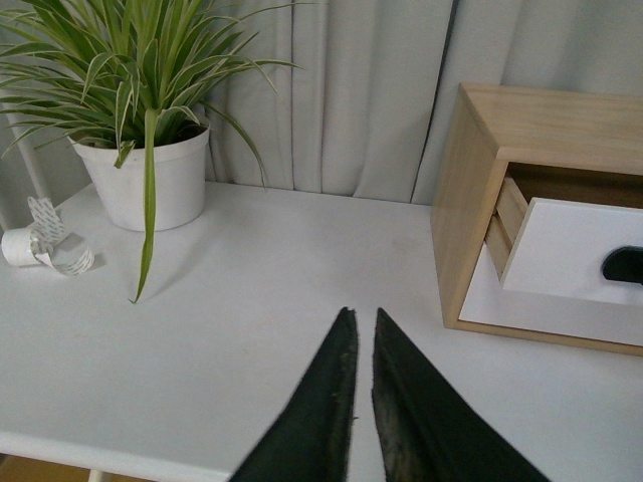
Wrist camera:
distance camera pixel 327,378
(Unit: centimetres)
7.3 centimetres
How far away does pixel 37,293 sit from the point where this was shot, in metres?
0.461 metres
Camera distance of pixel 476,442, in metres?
0.060 metres
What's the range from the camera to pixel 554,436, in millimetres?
342 millimetres
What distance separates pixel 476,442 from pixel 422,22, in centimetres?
56.9 centimetres
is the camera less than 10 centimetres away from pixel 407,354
yes
